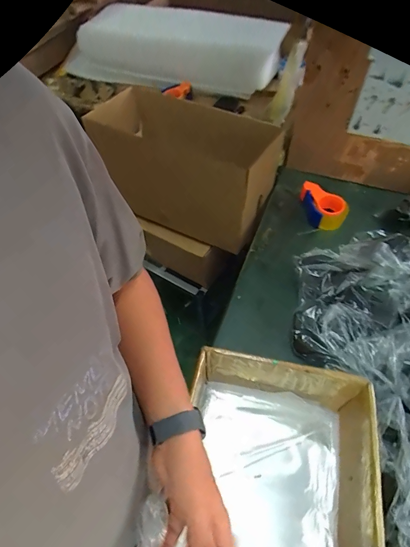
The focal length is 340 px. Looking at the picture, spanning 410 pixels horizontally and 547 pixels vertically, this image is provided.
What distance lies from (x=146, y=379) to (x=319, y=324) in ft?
1.686

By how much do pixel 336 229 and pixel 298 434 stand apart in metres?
0.587

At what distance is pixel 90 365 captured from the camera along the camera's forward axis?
0.247 m

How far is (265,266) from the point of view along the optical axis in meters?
0.933

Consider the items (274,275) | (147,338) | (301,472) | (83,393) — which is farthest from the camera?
(274,275)

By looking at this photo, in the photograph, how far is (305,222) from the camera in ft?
3.437

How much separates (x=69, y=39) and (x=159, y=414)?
5.390 feet

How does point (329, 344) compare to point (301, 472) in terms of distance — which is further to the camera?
point (329, 344)

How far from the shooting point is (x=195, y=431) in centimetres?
36.8

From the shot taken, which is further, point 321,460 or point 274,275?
point 274,275

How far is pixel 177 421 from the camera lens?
370 mm

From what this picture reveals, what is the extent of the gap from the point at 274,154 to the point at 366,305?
53.6 centimetres

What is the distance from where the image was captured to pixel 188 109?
1.167 m

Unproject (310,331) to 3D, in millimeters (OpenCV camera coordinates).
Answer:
(242, 134, 777)

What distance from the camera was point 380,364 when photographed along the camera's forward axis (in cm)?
72.6

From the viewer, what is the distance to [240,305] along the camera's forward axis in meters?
0.891

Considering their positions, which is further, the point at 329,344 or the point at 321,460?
the point at 329,344

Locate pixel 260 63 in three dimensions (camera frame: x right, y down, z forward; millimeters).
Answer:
(217, -820, 1333)

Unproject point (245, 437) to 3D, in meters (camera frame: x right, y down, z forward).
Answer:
(0.082, 0.335, 0.686)

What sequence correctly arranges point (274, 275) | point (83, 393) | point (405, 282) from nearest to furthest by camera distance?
point (83, 393) → point (405, 282) → point (274, 275)

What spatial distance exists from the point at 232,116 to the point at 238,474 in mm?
968

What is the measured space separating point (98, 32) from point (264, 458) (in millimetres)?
1695

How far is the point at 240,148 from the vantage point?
39.33 inches
